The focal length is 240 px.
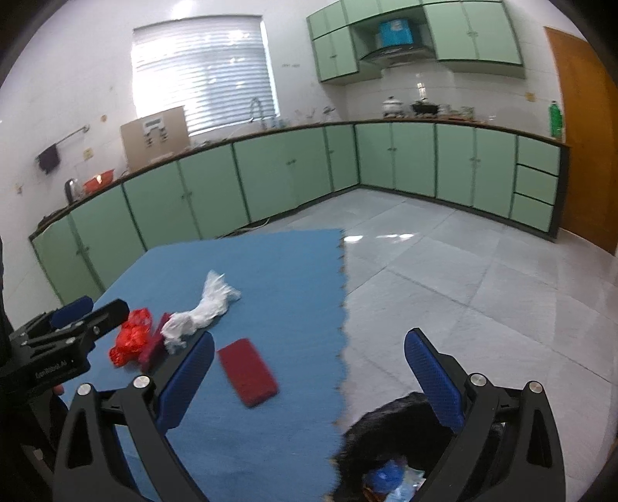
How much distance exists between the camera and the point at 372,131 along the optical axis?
2099 millimetres

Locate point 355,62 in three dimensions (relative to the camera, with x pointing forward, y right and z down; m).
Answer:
(1.846, 0.489, -2.161)

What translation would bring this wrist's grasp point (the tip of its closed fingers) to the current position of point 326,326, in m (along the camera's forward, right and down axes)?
(0.138, 0.018, 0.038)

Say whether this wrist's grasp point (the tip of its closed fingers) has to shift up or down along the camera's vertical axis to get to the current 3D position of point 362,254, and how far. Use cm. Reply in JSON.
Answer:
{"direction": "up", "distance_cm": 8.2}

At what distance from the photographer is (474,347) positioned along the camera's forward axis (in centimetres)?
69.9

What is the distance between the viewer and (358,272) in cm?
123.4

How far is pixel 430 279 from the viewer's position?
1.086 metres

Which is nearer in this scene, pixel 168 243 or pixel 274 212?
pixel 168 243

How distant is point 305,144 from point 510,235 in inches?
74.41

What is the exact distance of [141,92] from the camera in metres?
1.279

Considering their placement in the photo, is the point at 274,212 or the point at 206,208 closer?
the point at 206,208

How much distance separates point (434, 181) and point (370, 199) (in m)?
0.653

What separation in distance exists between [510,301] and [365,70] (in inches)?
101.71

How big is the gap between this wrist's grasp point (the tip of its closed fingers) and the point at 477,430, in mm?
100

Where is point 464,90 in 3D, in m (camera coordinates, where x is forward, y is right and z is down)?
(1.498, 1.532, -1.700)

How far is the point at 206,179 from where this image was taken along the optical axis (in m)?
1.558

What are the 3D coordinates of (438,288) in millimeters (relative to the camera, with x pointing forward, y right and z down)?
(1020, 622, 125)

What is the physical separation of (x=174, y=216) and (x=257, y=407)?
1677 mm

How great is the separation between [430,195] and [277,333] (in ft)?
7.083

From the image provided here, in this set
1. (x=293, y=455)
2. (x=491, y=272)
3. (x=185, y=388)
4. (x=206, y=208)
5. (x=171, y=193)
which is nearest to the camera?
(x=185, y=388)

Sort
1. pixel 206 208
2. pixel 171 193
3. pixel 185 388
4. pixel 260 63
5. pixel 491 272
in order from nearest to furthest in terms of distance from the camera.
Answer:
1. pixel 185 388
2. pixel 491 272
3. pixel 171 193
4. pixel 206 208
5. pixel 260 63

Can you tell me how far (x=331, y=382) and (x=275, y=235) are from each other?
1.196ft

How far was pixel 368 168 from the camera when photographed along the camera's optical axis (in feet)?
7.834

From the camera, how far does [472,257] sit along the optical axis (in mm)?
1169

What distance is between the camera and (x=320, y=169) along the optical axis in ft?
7.104

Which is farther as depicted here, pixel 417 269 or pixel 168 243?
pixel 168 243

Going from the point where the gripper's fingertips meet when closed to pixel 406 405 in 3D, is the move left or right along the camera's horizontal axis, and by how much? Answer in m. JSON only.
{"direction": "right", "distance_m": 0.170}
